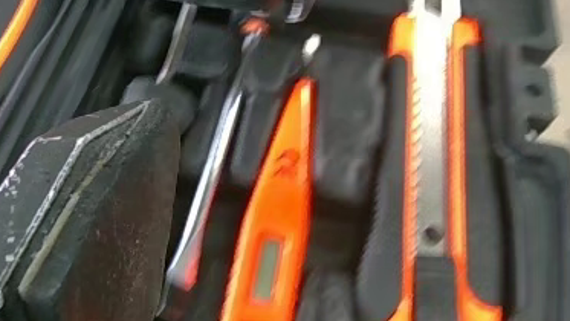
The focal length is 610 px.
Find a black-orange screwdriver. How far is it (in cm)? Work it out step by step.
Pixel: (430, 280)
Endpoints: (375, 212), (499, 228)
Apparent size = √((499 - 375)² + (228 - 212)²) = 125 px
True size ≈ 3.3 cm
Distance = focal length · true size / apparent size = 610 · 3.3 / 125 = 16.1 cm
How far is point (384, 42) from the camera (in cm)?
20.0
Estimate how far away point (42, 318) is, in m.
0.056
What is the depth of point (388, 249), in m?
0.155
